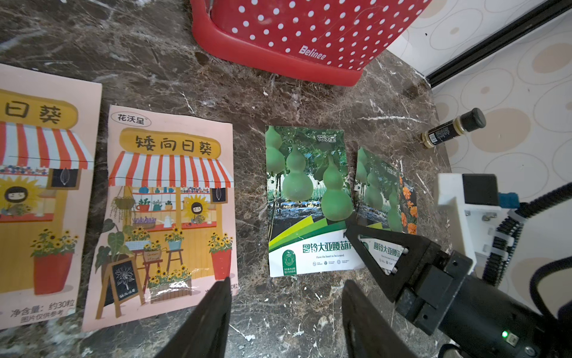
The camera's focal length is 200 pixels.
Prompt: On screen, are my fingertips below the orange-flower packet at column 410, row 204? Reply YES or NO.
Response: YES.

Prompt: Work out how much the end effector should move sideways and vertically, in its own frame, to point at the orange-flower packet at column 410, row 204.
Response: 9.6 inches to the right; 5.0 inches down.

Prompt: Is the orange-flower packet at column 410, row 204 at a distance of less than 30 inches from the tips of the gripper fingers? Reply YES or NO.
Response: YES.

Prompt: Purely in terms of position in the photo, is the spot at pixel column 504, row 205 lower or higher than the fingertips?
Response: Higher.

